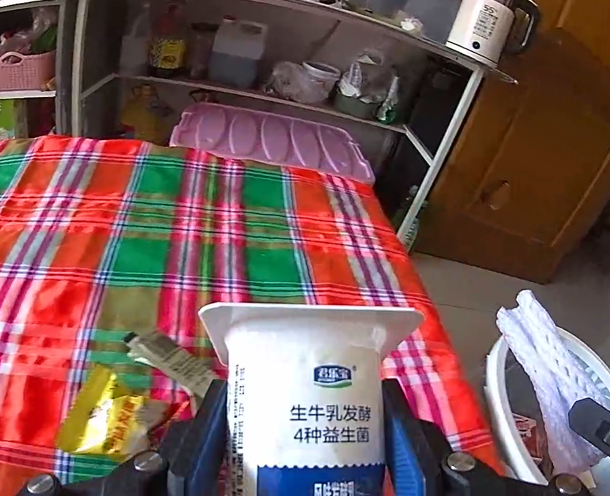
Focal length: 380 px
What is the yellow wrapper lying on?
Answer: The plaid cloth
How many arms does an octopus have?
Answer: Eight
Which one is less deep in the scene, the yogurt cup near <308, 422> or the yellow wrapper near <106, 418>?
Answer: the yogurt cup
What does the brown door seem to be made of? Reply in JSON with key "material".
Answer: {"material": "wood"}
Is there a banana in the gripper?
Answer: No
